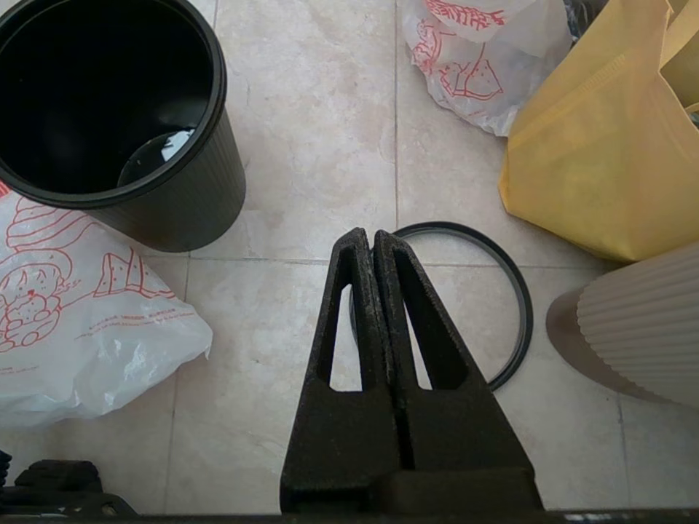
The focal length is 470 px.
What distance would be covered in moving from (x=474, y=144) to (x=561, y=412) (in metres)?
0.411

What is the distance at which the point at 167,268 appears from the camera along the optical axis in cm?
67.7

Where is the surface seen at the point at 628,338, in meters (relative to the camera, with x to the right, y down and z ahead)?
(0.302, 0.084, 0.513)

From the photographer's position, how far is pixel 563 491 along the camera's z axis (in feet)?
2.050

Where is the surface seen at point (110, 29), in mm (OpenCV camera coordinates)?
(-277, -269, 526)

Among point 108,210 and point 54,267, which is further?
point 54,267

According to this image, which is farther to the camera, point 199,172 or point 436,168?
point 436,168

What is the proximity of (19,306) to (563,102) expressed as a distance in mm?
703

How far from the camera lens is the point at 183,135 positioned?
0.709 metres

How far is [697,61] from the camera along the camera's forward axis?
47.4 centimetres

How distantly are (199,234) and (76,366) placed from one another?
0.711 ft

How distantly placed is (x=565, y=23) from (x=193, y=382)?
25.93 inches

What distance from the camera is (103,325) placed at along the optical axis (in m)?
0.532

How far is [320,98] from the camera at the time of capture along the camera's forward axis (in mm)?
739

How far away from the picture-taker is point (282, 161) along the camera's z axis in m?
0.717

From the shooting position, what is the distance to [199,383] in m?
0.640

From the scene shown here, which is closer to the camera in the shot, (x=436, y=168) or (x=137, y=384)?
(x=137, y=384)
